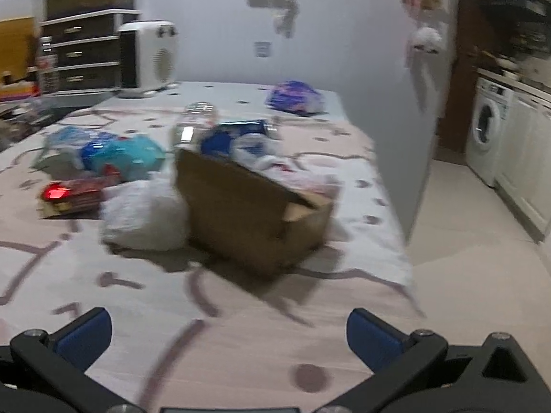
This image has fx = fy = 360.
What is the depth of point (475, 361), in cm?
7.1
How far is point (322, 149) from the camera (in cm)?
60.1
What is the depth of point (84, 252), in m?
0.336
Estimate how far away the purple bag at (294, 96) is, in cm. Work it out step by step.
Physical size ~ 13.8 cm
Edge pixels: (270, 91), (324, 104)
Size in the image = sqrt((324 - 270)**2 + (104 - 91)**2) = 56 px
Depth = focal length * physical size / size in the image = 360 * 13.8 / 56 = 88.7 cm
